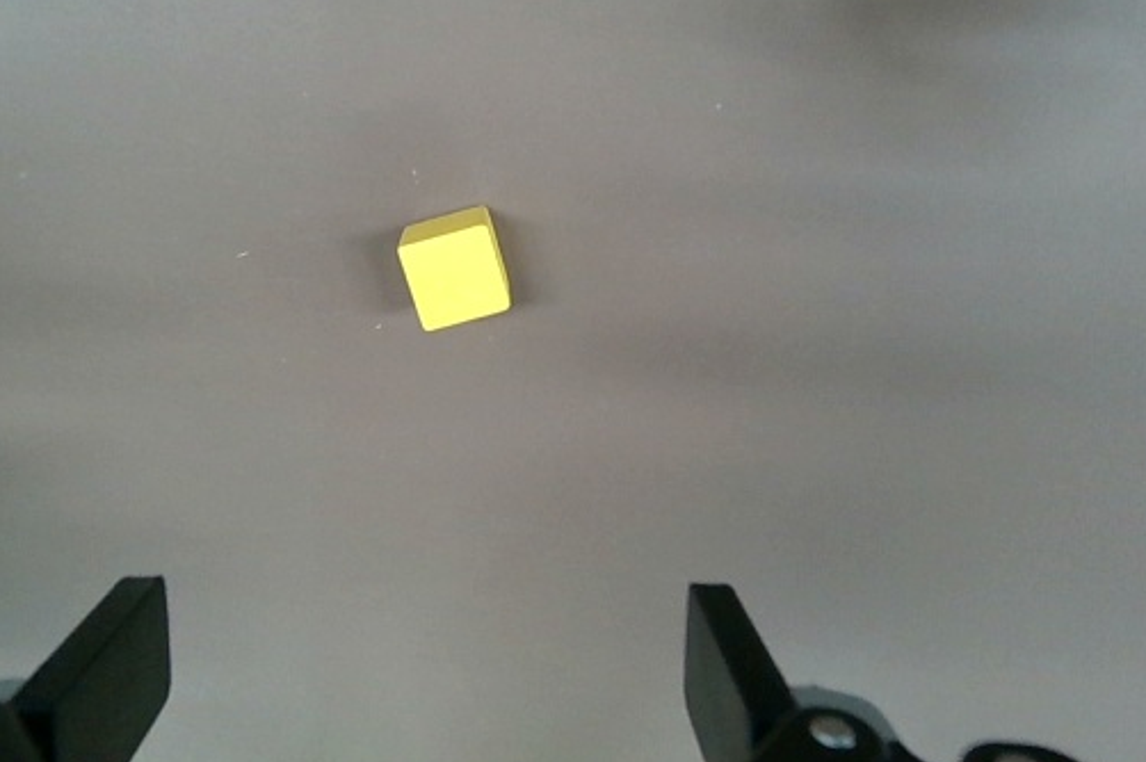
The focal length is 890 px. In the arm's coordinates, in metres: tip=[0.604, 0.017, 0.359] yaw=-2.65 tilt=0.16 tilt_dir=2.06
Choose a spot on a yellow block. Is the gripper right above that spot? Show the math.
Yellow block: pixel (450, 256)
Where the gripper would land: (467, 234)
Gap right in the image ~ -0.009 m
Gap up in the image ~ -0.011 m
Image right, in the arm's axes = (cos(yaw), sin(yaw)) = (cos(-2.65), sin(-2.65)) = (-0.882, -0.472)
Image up, in the arm's axes = (-sin(yaw), cos(yaw)) = (0.472, -0.882)
Move = gap right * image right + gap up * image up = -0.009 * (-0.882, -0.472) + (-0.011) * (0.472, -0.882) = (0.003, 0.014) m
New position = tip + move = (0.604, 0.017) + (0.003, 0.014) = (0.607, 0.031) m
Distance to move = sqrt(0.003**2 + 0.014**2) = 0.014 m
Lined up (within 0.02 m)? 0.014 < 0.02, so yes
